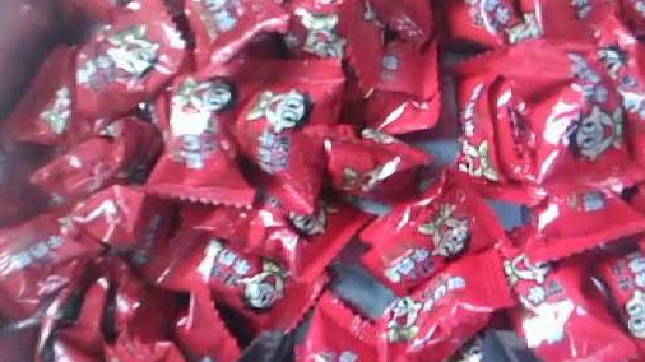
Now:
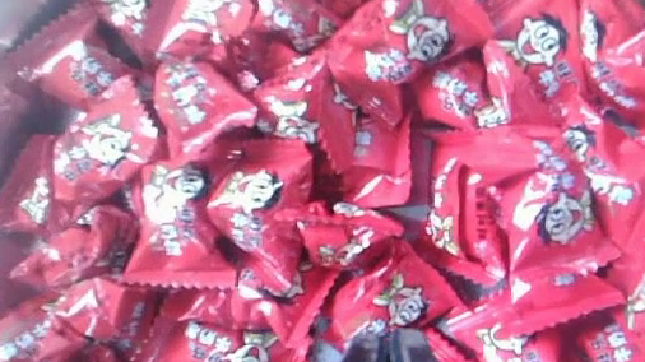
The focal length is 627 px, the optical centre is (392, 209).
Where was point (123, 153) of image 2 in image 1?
[150, 64]
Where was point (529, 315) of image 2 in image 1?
[556, 242]
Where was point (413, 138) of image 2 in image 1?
[440, 63]
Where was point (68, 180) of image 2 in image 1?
[92, 90]
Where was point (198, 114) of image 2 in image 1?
[229, 20]
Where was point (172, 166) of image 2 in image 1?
[200, 78]
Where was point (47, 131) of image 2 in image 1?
[70, 42]
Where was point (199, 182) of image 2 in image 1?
[226, 96]
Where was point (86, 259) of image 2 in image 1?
[107, 168]
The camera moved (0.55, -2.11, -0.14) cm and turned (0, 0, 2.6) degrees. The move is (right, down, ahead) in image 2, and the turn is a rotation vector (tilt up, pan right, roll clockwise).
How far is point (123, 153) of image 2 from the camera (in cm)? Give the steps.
Match in image 1: (150, 64)
Lens distortion: small
Corrected for the turn = (150, 64) rotated by (0, 0, -2.6) degrees = (144, 75)
Shift in y = 75 - 153 = -78 px
Pixels from centre = 75 - 209 = -134 px
Depth = (focal length × move down - pixels from centre × move ahead) / shift = (627 × (-2.11) - (-134) × (-0.14)) / (-78) = (-1322.97 - 18.76) / (-78) = -1341.73 / (-78) = 17.2 cm
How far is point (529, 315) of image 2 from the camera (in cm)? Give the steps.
Match in image 1: (556, 242)
Lens distortion: small
Corrected for the turn = (556, 242) rotated by (0, 0, -2.6) degrees = (557, 235)
Shift in y = 235 - 315 = -80 px
Pixels from centre = 235 - 209 = 26 px
Depth = (focal length × move down - pixels from centre × move ahead) / shift = (627 × (-2.11) - 26 × (-0.14)) / (-80) = (-1322.97 - (-3.64)) / (-80) = -1319.33 / (-80) = 16.5 cm
